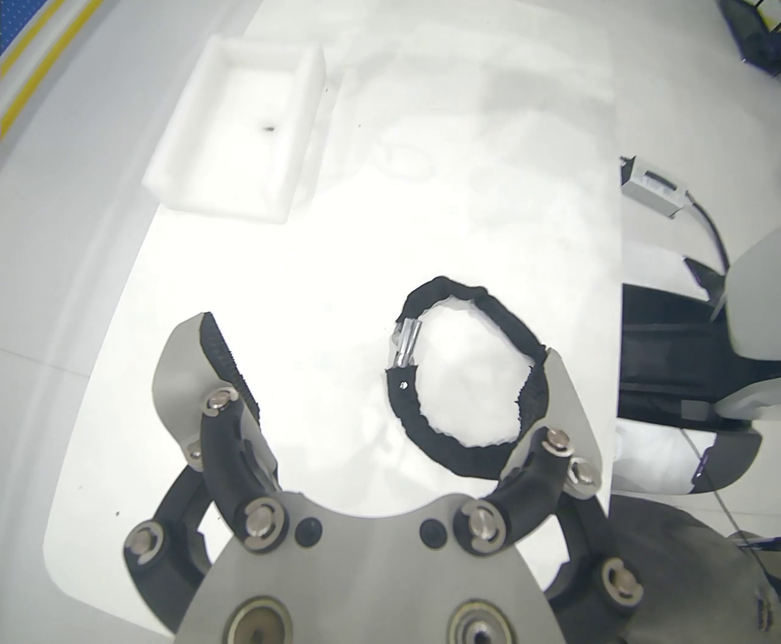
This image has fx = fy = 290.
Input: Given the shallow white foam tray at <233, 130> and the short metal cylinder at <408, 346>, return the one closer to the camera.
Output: the short metal cylinder
